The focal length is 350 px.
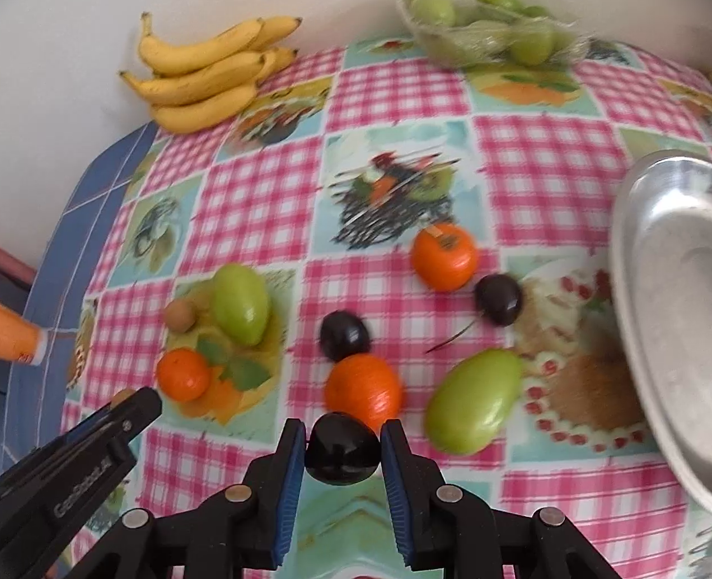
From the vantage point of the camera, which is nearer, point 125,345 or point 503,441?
point 503,441

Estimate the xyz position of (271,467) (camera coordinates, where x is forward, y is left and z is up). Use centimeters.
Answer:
(8.0, 2.2, -4.6)

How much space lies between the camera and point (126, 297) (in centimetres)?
28.1

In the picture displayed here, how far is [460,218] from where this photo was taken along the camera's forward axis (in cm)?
20.9

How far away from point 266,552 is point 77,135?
0.784 m

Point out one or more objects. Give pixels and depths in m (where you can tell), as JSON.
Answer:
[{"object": "dark plum", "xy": [342, 449], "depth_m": 0.103}, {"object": "silver tray", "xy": [635, 302]}]

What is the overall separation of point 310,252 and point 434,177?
0.101m

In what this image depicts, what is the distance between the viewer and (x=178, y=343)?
0.237 metres

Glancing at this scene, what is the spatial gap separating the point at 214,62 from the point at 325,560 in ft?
1.549

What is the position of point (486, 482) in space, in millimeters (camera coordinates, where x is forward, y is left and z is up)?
(142, -66, -93)

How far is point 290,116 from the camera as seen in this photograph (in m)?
0.311

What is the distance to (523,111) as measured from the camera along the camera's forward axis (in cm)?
23.2

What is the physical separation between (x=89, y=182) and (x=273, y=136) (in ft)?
1.500

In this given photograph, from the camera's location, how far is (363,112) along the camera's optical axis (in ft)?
0.914

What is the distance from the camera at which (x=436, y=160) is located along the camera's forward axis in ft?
0.770

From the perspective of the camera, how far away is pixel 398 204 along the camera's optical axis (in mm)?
227

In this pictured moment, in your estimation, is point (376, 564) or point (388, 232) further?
point (388, 232)
